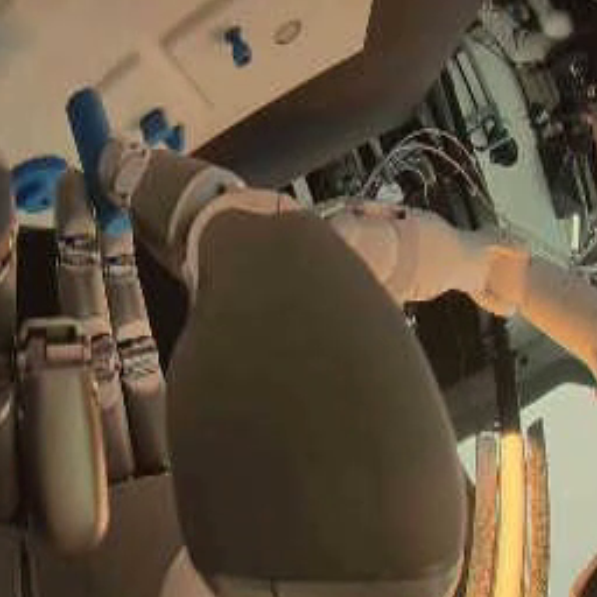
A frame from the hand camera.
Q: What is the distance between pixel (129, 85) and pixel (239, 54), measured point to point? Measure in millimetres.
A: 78
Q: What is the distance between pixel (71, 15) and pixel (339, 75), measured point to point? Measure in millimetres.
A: 308
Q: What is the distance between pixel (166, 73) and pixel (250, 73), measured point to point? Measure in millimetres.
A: 83
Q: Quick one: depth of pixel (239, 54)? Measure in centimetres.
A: 18.6
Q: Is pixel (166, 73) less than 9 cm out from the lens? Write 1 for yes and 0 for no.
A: 0
